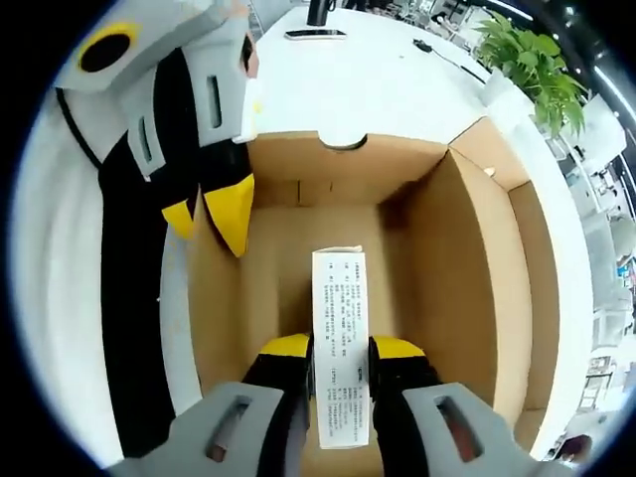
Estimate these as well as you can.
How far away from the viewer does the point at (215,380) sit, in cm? 7.6 centimeters.
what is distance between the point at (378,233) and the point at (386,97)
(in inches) 9.6 inches.
